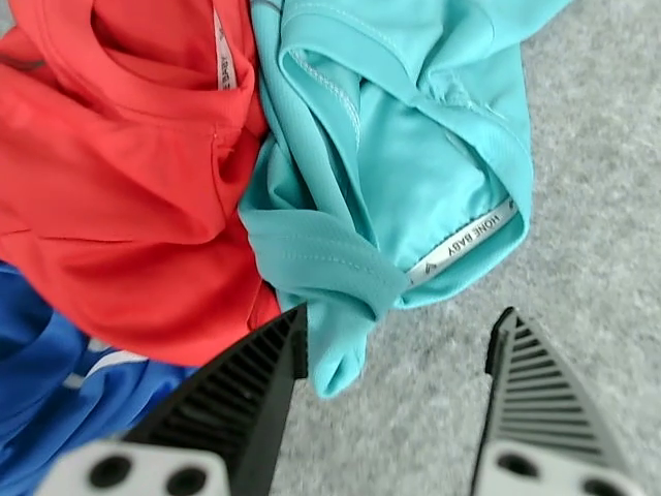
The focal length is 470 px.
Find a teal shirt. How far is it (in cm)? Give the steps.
Location: (388, 195)
Edges: (250, 186), (530, 203)
Apparent size = sqrt((530 - 250)^2 + (203 - 186)^2) = 281 px
Physical size: about 11.8 cm
Distance from the camera = focal length * physical size / apparent size = 470 * 11.8 / 281 = 19.7 cm
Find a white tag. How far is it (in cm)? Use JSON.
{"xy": [482, 227], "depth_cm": 21.1}
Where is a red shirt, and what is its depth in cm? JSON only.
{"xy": [127, 152], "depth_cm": 16.1}
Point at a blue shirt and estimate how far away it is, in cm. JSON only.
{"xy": [72, 392], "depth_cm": 18.0}
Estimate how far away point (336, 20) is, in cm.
18.9
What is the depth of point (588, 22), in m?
0.238
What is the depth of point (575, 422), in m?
0.084
